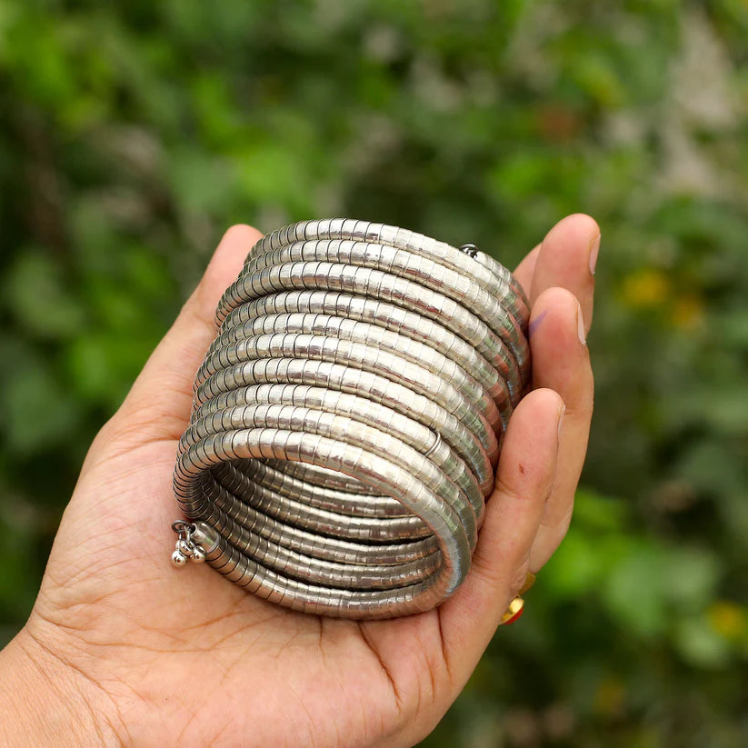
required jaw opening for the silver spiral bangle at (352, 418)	2.4 in
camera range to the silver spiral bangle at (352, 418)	9.3 in
